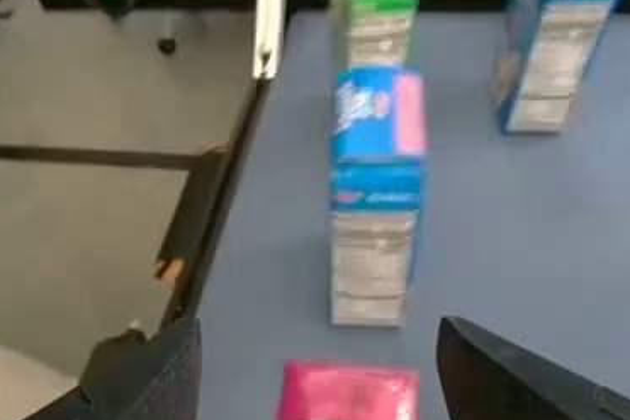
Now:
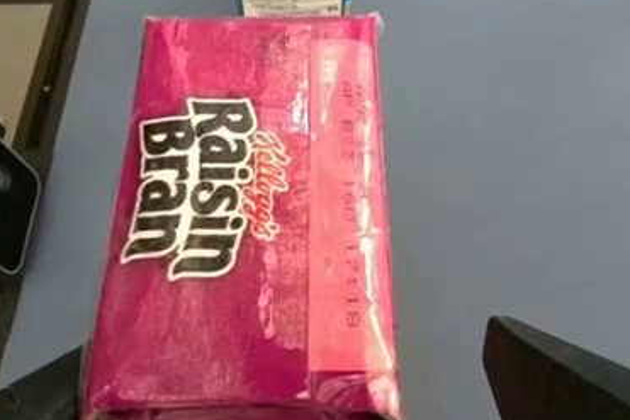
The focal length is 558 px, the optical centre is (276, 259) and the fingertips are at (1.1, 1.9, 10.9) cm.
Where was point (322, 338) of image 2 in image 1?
out of view
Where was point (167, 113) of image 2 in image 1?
out of view
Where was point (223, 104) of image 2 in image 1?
out of view
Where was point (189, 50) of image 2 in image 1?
[311, 390]
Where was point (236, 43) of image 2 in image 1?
[338, 388]
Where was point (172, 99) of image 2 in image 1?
out of view
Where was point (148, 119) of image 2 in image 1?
out of view
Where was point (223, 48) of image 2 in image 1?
[330, 391]
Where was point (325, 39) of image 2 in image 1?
[387, 391]
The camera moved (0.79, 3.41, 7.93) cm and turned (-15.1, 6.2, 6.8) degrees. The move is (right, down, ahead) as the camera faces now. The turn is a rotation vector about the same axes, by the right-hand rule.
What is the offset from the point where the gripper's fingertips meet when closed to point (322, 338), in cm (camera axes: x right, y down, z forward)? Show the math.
Same point in image 1: out of view, so can't triangulate
Depth ≈ 7.6 cm
Right of the camera = (x − centre x) × depth ÷ focal length = (322 − 276) × 7.6 ÷ 558 = 0.6 cm
Down from the camera = (y − centre y) × depth ÷ focal length = (338 − 259) × 7.6 ÷ 558 = 1.1 cm
From the fingertips = (right, down, depth) − fingertips = (0.6, 1.1, 7.6) − (1.1, 1.9, 10.9) = (-0.5, -0.8, -3.3) cm
Would closing now pinch that exact spot? no
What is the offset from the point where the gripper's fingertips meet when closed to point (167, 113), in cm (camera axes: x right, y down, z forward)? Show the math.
Same point in image 1: out of view, so can't triangulate
Depth ≈ 9.0 cm
Right of the camera = (x − centre x) × depth ÷ focal length = (167 − 276) × 9.0 ÷ 558 = -1.8 cm
Down from the camera = (y − centre y) × depth ÷ focal length = (113 − 259) × 9.0 ÷ 558 = -2.4 cm
From the fingertips = (right, down, depth) − fingertips = (-1.8, -2.4, 9.0) − (1.1, 1.9, 10.9) = (-2.9, -4.3, -1.9) cm
Would closing now pinch that exact spot? no
